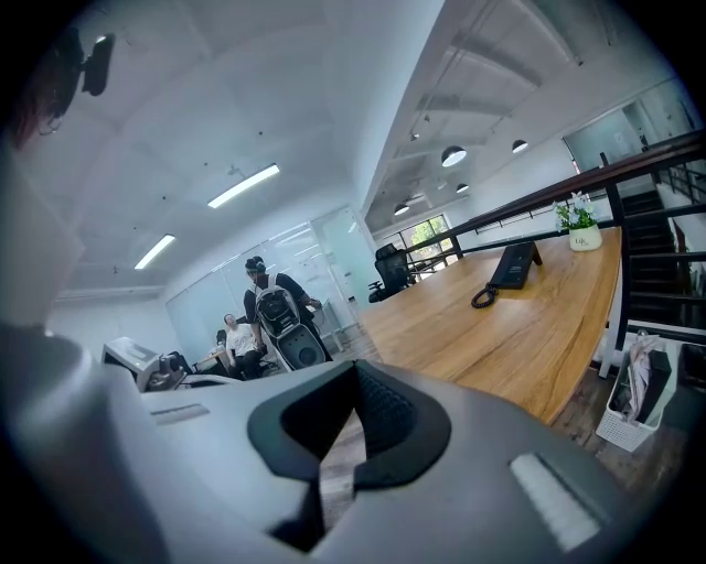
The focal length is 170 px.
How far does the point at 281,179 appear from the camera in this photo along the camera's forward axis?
317.2cm

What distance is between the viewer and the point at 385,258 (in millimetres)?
2494

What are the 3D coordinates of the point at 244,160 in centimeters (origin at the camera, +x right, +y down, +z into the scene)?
(-194.8, -206.5, 223.3)

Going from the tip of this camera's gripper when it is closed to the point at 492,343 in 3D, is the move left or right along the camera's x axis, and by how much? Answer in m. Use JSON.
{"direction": "right", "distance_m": 0.305}

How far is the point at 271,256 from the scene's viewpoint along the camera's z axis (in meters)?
3.43

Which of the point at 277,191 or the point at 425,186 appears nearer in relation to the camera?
the point at 277,191

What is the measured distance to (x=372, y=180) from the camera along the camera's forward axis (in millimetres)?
2397

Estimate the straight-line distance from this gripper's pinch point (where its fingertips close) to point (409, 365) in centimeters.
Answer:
34.6

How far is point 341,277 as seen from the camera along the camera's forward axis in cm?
365.4

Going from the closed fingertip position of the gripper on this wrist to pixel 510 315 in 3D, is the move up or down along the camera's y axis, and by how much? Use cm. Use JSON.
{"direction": "down", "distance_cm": 4.2}

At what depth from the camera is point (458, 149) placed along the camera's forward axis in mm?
2271

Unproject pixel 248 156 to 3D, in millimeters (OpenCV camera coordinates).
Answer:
(-1856, -2106, 2220)

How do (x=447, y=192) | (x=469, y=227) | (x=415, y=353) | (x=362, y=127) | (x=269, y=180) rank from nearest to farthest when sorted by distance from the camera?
(x=415, y=353) < (x=469, y=227) < (x=362, y=127) < (x=269, y=180) < (x=447, y=192)

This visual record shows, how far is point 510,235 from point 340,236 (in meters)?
5.26

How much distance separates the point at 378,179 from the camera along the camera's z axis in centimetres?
242.2

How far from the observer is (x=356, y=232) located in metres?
3.60

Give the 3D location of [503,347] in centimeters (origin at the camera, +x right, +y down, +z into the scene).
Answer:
(30.1, 14.1, 26.1)

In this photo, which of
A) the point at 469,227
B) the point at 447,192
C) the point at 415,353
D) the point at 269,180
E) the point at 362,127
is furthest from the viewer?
the point at 447,192

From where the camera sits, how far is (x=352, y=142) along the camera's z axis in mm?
2352

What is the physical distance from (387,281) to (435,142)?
4.29 meters

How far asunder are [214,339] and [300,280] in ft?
8.59

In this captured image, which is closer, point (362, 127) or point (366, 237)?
point (362, 127)

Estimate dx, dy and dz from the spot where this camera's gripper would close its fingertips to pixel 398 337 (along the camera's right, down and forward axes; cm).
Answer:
(15.1, 14.8, 43.3)

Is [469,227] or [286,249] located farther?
[286,249]

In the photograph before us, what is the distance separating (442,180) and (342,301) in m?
5.39

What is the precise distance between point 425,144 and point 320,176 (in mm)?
2988

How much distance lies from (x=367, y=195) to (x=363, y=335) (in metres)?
2.54
